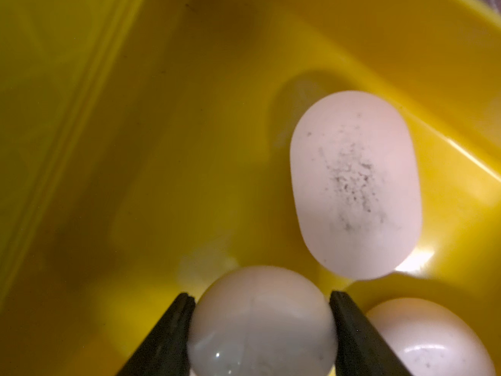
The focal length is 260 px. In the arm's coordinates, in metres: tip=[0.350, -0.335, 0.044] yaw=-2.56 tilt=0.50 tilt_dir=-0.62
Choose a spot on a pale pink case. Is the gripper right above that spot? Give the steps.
Pale pink case: at (262, 330)
Spot straight below the gripper: (261, 301)
Offset right in the picture ≈ 0.005 m
Offset up in the picture ≈ 0.004 m
Picture right, in the arm's axes = (cos(yaw), sin(yaw)) = (cos(-2.56), sin(-2.56)) = (-0.836, -0.549)
Picture up, in the arm's axes = (-sin(yaw), cos(yaw)) = (0.549, -0.836)
Move = offset right · picture right + offset up · picture up = 0.005 · (-0.836, -0.549) + 0.004 · (0.549, -0.836) = (-0.002, -0.006) m
Target = tip + move = (0.350, -0.335) + (-0.002, -0.006) = (0.348, -0.341) m
Length of the move = √((-0.002)² + (-0.006)²) = 0.006 m
Lined up (within 0.02 m)? 0.006 < 0.02, so yes
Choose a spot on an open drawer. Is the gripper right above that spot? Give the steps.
Open drawer: at (410, 47)
Spot straight below the gripper: (261, 301)
Offset right in the picture ≈ 0.046 m
Offset up in the picture ≈ 0.079 m
Picture right, in the arm's axes = (cos(yaw), sin(yaw)) = (cos(-2.56), sin(-2.56)) = (-0.836, -0.549)
Picture up, in the arm's axes = (-sin(yaw), cos(yaw)) = (0.549, -0.836)
Move = offset right · picture right + offset up · picture up = 0.046 · (-0.836, -0.549) + 0.079 · (0.549, -0.836) = (0.005, -0.091) m
Target = tip + move = (0.350, -0.335) + (0.005, -0.091) = (0.355, -0.426) m
Length of the move = √(0.005² + (-0.091)²) = 0.091 m
Lined up (within 0.02 m)? 0.091 ≥ 0.02, so no
